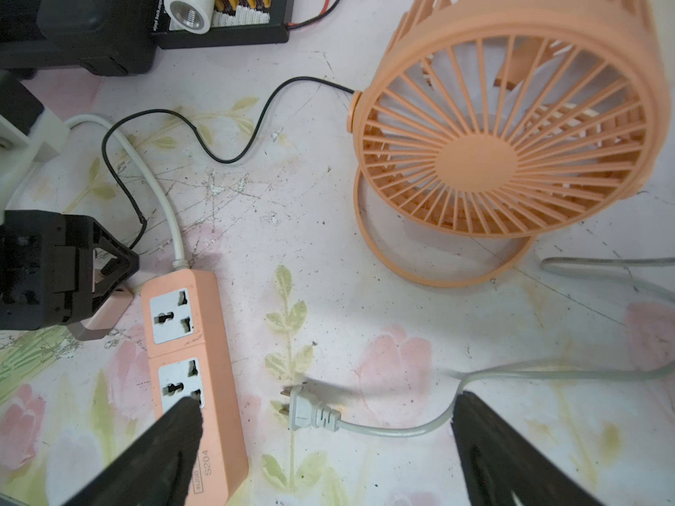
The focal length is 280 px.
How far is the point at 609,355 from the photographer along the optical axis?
7.99 inches

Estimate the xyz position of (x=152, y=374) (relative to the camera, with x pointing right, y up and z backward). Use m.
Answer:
(-0.141, -0.086, -0.210)

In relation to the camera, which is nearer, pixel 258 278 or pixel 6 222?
pixel 6 222

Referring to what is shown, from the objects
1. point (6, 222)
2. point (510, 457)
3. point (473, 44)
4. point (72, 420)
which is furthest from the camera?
point (72, 420)

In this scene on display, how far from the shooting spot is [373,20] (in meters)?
0.262

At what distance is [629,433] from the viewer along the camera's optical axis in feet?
0.642

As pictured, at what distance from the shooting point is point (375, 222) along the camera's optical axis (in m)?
0.236

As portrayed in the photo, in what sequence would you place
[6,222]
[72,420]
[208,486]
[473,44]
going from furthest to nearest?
1. [72,420]
2. [208,486]
3. [6,222]
4. [473,44]

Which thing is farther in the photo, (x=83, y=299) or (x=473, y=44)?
(x=83, y=299)

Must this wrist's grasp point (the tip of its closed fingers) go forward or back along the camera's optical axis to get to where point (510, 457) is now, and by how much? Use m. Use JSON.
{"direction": "back", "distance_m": 0.027}

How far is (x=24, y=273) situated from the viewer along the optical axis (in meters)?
0.157

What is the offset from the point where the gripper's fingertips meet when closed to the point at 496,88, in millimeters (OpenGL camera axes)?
(68, 110, -19)

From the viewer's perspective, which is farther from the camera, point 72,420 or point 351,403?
point 72,420

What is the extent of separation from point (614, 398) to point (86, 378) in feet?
1.367

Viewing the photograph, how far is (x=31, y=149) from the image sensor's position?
0.169 meters

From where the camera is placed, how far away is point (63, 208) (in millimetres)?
279

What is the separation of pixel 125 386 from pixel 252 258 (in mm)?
155

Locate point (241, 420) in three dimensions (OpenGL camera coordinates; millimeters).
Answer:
(-77, -126, -227)

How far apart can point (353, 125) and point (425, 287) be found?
127 mm

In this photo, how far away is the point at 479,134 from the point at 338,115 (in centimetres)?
15.3

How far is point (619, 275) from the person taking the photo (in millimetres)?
209

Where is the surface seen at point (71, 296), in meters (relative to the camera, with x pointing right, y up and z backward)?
(-0.170, -0.026, -0.172)

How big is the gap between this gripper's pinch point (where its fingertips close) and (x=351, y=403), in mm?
137

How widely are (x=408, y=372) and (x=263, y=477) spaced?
0.135 metres

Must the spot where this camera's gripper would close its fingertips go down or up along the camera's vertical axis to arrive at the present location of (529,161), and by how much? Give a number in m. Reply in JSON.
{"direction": "up", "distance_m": 0.088}

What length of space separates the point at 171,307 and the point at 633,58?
27.3 centimetres

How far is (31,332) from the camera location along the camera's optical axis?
0.263 m
